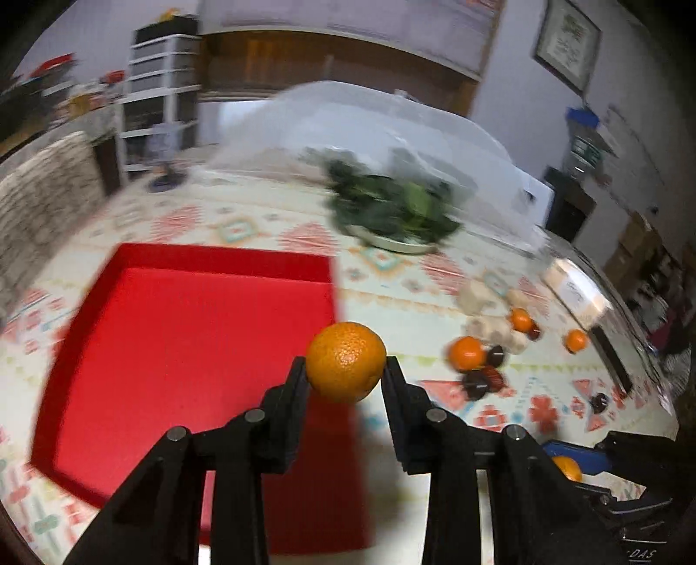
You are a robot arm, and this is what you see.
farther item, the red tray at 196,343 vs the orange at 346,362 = The red tray
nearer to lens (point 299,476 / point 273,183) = Point 299,476
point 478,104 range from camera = 1042 millimeters
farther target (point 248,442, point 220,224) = Point 220,224
